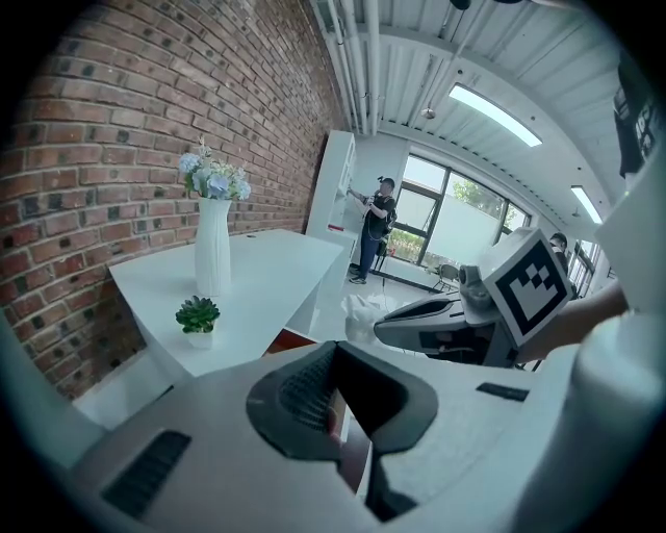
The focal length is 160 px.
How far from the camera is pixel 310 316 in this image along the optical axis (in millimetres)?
1154

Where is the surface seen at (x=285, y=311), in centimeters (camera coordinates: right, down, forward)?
(-12.6, 12.0, 38.6)

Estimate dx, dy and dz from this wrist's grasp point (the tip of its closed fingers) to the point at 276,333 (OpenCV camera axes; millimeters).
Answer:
(-133, 93, 200)

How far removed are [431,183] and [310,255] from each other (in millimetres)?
3345

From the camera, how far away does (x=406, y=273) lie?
311.2cm

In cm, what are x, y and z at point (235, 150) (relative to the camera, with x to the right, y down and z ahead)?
(-51.4, -59.8, 63.1)

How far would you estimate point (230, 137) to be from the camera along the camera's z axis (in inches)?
22.20

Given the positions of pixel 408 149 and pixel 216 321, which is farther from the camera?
pixel 408 149

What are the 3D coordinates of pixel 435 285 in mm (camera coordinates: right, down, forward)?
(2137, 435, 2993)

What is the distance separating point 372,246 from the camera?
2514 millimetres

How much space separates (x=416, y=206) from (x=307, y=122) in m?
2.69

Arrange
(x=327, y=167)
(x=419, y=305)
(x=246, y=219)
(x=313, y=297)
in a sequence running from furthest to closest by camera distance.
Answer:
(x=327, y=167) > (x=313, y=297) > (x=246, y=219) > (x=419, y=305)

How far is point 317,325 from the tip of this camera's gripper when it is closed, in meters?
1.44

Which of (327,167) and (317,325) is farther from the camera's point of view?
(327,167)

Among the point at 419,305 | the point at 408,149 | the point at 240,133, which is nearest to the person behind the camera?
the point at 419,305

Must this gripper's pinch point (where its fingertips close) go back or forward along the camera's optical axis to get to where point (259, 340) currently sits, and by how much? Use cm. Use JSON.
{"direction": "forward", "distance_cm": 16.8}

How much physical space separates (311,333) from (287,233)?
2.899 ft

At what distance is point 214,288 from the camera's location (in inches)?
13.27

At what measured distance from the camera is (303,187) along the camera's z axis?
1568mm

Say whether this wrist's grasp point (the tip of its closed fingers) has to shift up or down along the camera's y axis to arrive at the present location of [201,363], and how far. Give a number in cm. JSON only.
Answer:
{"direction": "down", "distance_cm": 10.8}

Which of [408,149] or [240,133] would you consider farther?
[408,149]

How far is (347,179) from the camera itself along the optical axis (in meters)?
2.07

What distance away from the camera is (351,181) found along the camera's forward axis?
2.73 m

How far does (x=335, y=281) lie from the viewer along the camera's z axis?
202.5 centimetres

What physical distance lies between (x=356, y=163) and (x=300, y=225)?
6.355ft

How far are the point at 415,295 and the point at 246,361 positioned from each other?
310.8cm

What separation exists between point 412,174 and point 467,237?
1.86 meters
